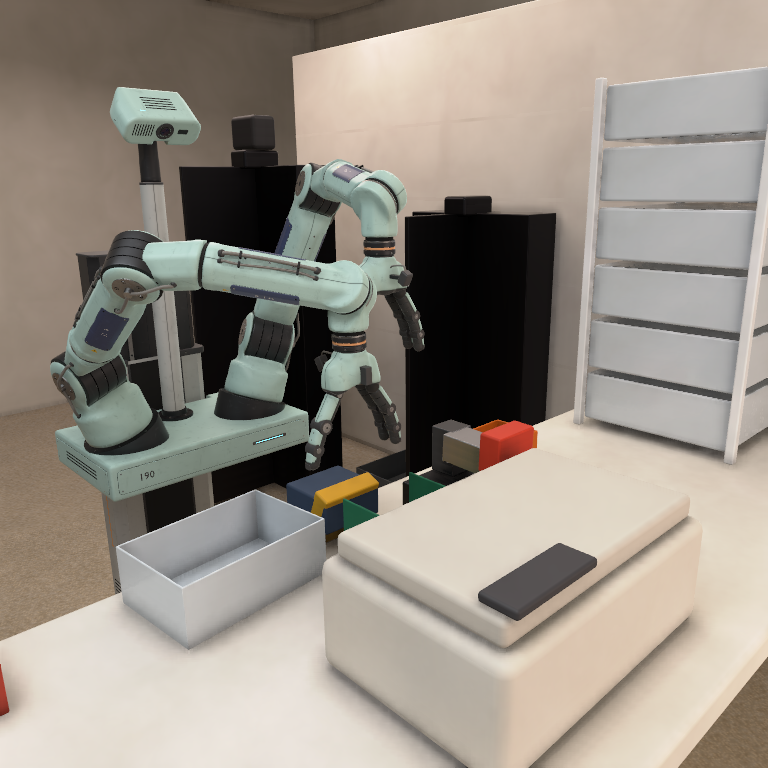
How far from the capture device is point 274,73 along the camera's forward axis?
5.457 m

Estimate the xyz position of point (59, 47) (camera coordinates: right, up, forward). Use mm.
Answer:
(-2037, 2112, 4388)

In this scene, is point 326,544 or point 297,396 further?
point 297,396

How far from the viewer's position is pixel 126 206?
4.866 metres

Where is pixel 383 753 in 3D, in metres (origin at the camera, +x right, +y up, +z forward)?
(-0.001, -0.469, 0.886)

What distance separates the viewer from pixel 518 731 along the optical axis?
0.809 meters

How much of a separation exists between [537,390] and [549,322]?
289 mm

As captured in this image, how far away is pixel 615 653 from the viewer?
3.141 ft

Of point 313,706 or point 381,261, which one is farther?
point 381,261

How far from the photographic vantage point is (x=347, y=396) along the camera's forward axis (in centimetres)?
401.4

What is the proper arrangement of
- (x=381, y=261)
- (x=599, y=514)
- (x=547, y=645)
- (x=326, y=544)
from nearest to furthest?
1. (x=547, y=645)
2. (x=599, y=514)
3. (x=381, y=261)
4. (x=326, y=544)

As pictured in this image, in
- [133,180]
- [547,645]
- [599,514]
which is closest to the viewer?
[547,645]

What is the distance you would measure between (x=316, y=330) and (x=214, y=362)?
478mm

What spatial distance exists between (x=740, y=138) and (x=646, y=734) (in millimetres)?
1548

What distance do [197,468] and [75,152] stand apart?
12.493 ft

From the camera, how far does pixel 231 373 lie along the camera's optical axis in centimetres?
173.2

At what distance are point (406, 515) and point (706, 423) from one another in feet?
3.653

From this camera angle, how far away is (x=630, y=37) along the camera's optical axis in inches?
96.06

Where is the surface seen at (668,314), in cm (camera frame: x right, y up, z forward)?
(74.2, 18.1, 182.3)

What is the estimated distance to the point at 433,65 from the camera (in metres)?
3.091

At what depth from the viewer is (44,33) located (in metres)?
4.316

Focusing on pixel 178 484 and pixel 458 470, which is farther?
pixel 178 484

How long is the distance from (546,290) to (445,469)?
5.163 ft
